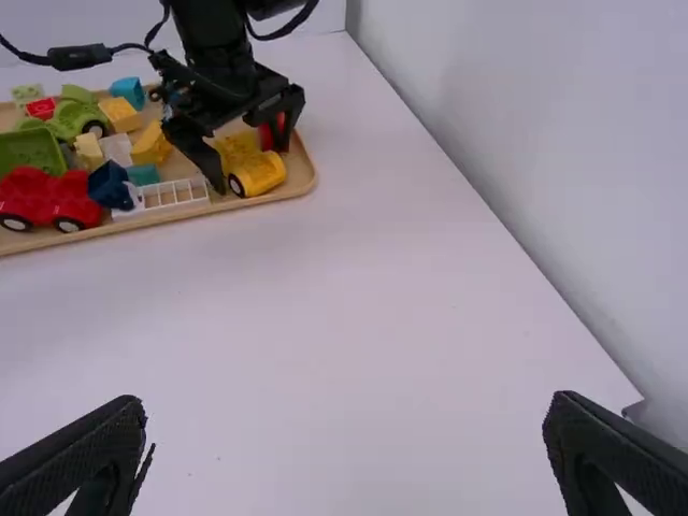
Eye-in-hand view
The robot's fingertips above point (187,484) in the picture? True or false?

True.

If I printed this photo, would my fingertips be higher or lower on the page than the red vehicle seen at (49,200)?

Lower.

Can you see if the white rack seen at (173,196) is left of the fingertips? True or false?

True.

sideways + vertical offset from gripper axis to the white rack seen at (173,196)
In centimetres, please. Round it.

18 to the left, 6 down

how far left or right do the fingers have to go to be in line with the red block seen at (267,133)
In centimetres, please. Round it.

9 to the left

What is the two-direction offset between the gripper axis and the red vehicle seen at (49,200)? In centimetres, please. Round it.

29 to the left, 5 down

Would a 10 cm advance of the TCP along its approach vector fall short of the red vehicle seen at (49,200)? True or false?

True.

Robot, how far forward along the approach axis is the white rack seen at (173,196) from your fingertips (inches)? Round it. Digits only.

14

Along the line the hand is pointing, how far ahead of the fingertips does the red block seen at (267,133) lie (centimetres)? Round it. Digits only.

44

